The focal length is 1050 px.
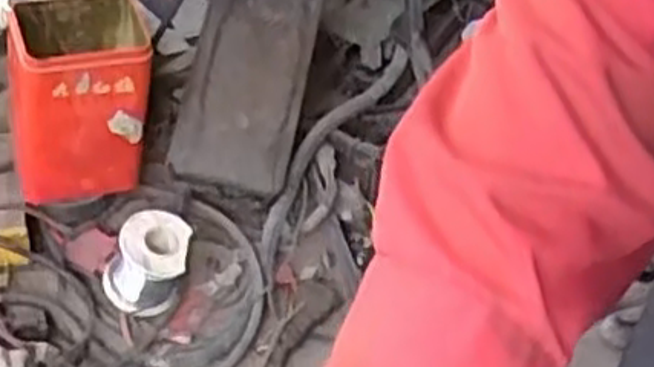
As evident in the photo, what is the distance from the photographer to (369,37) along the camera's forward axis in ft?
3.204

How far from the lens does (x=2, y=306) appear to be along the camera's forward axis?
72.6cm

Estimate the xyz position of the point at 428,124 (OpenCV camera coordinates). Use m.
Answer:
(0.039, -0.023, 0.401)

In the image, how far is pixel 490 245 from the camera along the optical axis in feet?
1.207

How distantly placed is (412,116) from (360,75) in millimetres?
570

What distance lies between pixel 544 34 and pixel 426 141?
0.063 m

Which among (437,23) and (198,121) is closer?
(198,121)

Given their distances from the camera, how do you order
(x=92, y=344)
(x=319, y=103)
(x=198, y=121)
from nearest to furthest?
(x=92, y=344) → (x=198, y=121) → (x=319, y=103)

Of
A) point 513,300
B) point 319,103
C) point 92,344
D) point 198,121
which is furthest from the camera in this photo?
point 319,103

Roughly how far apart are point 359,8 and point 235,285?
1.114 ft

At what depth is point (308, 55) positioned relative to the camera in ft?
2.813

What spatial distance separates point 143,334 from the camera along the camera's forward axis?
29.35 inches

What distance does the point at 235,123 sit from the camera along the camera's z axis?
31.84 inches

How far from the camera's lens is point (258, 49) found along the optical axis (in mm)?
826

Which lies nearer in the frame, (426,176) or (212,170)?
(426,176)

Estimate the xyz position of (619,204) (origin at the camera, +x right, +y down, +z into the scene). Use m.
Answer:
(0.106, 0.007, 0.378)

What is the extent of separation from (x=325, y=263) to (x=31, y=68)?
0.268m

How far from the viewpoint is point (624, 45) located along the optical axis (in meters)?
0.381

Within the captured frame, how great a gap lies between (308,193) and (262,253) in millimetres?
64

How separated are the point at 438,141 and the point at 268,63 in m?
0.449

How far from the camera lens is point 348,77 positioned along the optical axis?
96.6 cm

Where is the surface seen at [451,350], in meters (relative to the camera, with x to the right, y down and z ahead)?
(0.042, 0.056, 0.353)
